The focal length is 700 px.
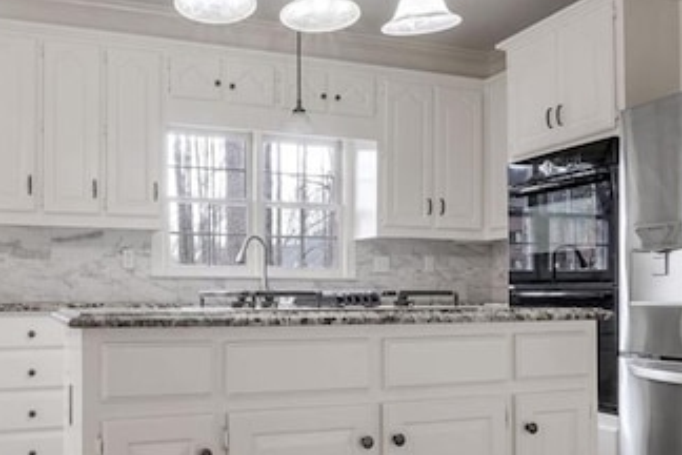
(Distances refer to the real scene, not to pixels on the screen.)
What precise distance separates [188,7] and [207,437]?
1.29 metres

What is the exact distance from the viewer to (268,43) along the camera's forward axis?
4488mm

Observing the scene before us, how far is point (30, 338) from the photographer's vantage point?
3.20 m

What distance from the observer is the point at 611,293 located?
3325 mm

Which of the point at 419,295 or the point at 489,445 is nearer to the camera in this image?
the point at 489,445

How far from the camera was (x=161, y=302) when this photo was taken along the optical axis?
3979 mm

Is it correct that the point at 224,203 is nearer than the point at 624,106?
No

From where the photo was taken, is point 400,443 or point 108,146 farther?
point 108,146

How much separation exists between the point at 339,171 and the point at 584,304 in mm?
1804

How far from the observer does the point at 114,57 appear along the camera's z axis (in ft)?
12.2

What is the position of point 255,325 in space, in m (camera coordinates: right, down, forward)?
(-0.22, 0.25, 1.76)

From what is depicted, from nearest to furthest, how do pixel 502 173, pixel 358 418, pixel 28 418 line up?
pixel 358 418 < pixel 28 418 < pixel 502 173

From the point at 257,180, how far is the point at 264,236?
1.17 ft

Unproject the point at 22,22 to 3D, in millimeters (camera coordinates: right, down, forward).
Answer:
(-1691, -1095, 3549)

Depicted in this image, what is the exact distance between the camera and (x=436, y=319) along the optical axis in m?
2.01

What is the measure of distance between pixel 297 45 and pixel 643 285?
2328 mm

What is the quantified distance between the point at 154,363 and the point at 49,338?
1.93m

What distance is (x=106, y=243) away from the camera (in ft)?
12.8

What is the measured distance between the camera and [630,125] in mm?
3266

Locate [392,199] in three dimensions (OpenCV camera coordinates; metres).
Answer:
(0.30, -0.17, 4.55)

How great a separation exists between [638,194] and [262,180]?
6.86 ft

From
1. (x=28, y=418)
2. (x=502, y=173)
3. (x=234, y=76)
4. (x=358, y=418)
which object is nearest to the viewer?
(x=358, y=418)

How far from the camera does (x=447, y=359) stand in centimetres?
204
